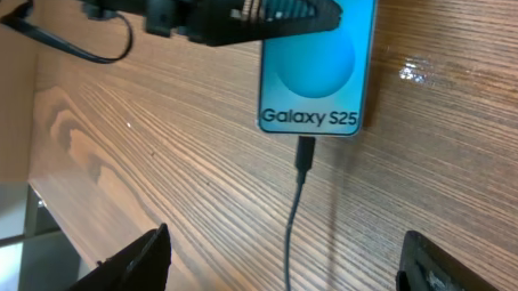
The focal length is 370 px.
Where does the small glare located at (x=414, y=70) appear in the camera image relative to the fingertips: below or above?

Above

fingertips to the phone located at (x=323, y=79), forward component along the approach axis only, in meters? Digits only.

0.141

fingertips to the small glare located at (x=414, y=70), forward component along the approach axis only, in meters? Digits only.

0.152

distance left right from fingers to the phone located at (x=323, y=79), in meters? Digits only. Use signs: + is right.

0.022

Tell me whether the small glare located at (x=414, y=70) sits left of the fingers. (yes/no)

No

